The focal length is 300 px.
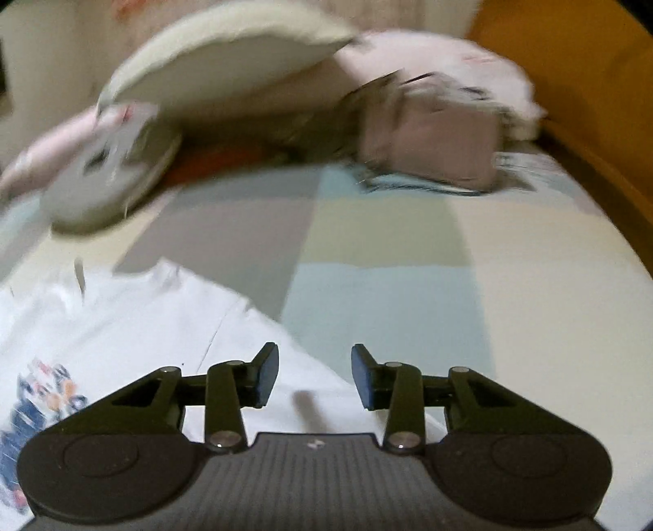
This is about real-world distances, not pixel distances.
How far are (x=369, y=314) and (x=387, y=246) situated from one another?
8.9 cm

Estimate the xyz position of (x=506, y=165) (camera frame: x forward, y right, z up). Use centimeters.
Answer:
(42.4, 33.3, 19.9)

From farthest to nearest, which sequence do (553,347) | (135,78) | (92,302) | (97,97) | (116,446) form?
(97,97), (135,78), (92,302), (553,347), (116,446)

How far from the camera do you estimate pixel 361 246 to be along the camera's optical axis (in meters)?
0.303

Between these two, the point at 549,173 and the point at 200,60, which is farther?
the point at 549,173

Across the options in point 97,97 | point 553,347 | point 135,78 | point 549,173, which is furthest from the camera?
point 97,97

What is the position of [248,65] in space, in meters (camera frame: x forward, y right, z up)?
(0.364, -0.099, 0.321)

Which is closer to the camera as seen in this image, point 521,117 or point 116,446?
point 116,446

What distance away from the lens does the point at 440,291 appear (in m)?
0.251

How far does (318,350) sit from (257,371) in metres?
0.122

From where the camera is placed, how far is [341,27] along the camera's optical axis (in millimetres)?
313

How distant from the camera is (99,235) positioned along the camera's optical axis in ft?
1.296

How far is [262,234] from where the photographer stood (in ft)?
1.096

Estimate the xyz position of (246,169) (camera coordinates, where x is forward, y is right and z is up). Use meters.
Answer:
(0.469, -0.113, 0.182)

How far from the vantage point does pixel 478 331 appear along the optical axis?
0.216 metres

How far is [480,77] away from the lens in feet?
1.376

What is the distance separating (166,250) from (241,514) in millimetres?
346

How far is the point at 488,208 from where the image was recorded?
335 millimetres

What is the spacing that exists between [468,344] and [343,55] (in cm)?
52.8

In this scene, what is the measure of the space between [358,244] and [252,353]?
15.6cm

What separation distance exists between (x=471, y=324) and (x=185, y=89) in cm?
52.0

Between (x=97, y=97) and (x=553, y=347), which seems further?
(x=97, y=97)

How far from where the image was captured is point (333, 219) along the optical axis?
1.117 feet
